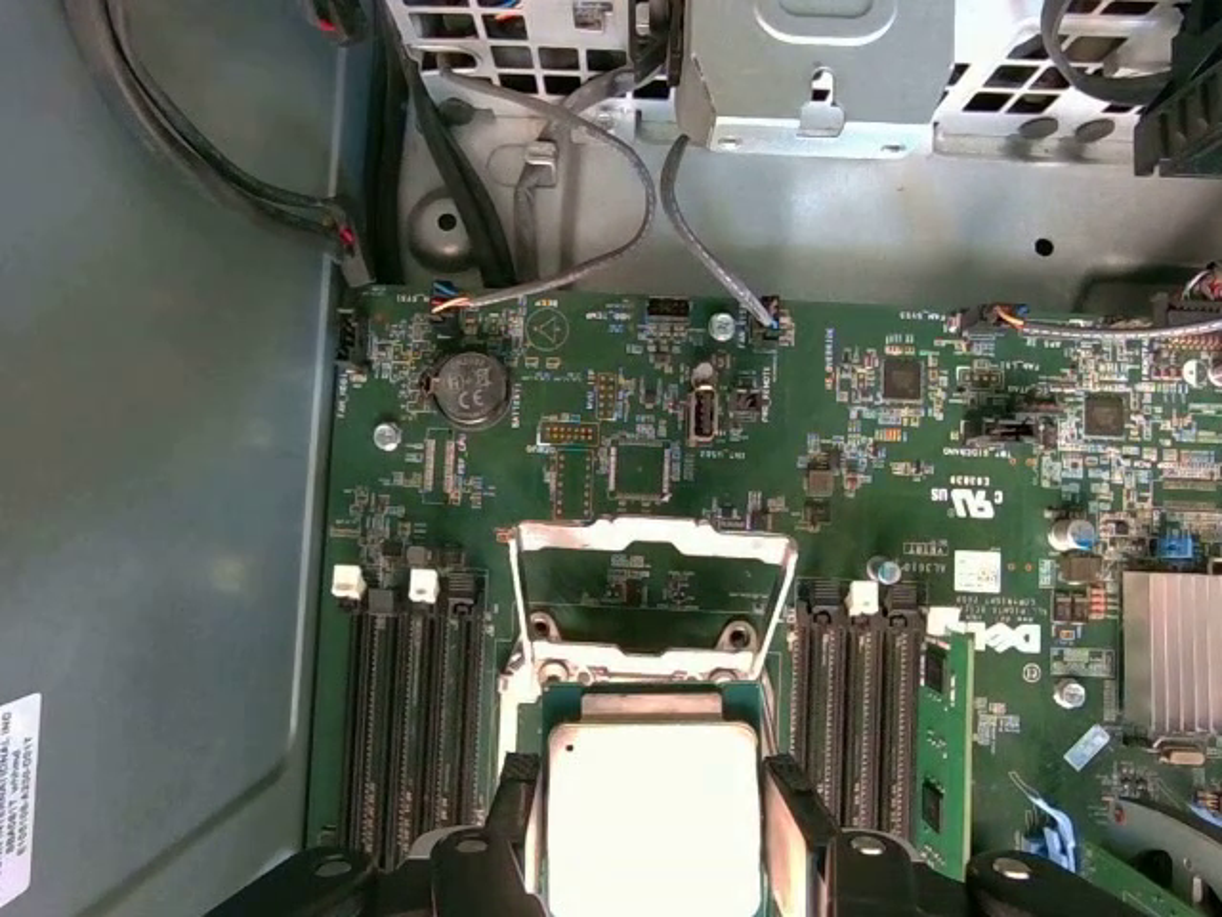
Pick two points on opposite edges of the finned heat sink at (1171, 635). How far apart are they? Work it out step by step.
Real span ~ 4.2 cm
Opposite edges: (1171, 574), (1171, 734)
Apparent span = 734 - 574 = 160 px
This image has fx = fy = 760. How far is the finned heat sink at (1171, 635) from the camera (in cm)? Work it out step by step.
Depth = focal length * real span / apparent span = 760 * 4.2 / 160 = 19.9 cm
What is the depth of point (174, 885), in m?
0.15
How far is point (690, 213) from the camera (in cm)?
23.6
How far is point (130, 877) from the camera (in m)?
0.14
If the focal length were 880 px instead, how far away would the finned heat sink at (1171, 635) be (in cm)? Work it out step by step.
Depth = focal length * real span / apparent span = 880 * 4.2 / 160 = 23.1 cm
